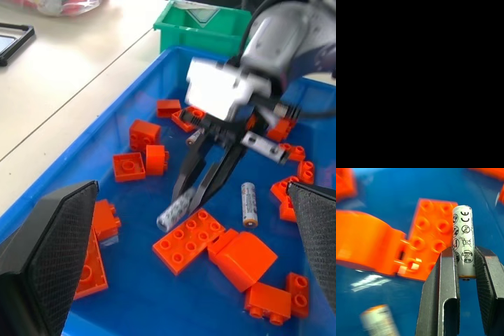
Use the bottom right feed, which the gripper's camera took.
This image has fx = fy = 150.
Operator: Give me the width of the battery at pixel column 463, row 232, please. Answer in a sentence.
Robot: The width across the battery at pixel column 463, row 232 works out to 1.4cm.
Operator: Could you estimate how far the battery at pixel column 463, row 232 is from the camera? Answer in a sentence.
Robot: Along the camera's viewing axis, the battery at pixel column 463, row 232 is 10.1cm out.
